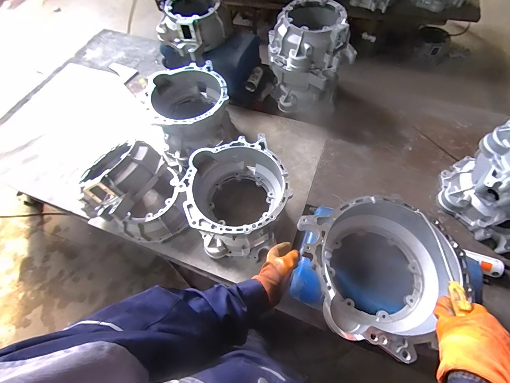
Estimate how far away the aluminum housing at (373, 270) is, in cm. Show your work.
Edges: (300, 253), (464, 253)
Physical size ≈ 39.6 cm
Size in pixels = 464 - 300 = 164 px
Focal length ≈ 250 px
Distance from the camera = focal length × physical size / size in pixels = 250 × 39.6 / 164 = 60.4 cm
